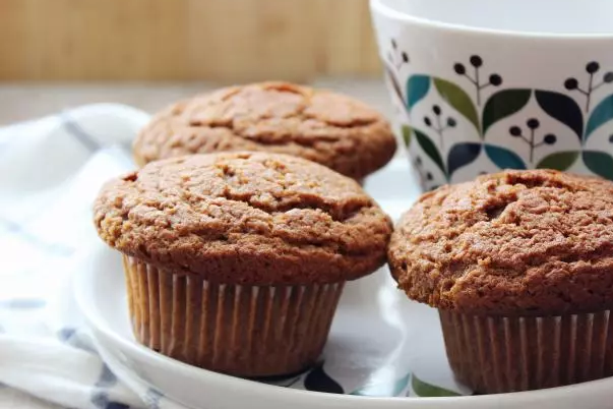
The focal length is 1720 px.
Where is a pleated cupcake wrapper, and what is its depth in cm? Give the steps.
Pixel: (230, 320)
Opposite edges: (128, 306), (325, 335)
Size in pixels = sqrt((325 - 128)^2 + (335 - 306)^2) = 199 px
Physical size ≈ 5.3 cm
Distance from the camera = focal length * physical size / size in pixels = 1720 * 5.3 / 199 = 45.8 cm
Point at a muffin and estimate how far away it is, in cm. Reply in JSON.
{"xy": [539, 276], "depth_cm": 42.5}
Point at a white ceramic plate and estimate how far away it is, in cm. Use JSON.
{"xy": [412, 352], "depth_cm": 47.8}
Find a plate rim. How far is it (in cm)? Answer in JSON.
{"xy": [449, 400], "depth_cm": 41.9}
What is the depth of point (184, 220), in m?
0.441
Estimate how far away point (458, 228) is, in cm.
44.6
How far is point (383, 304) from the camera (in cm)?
50.3
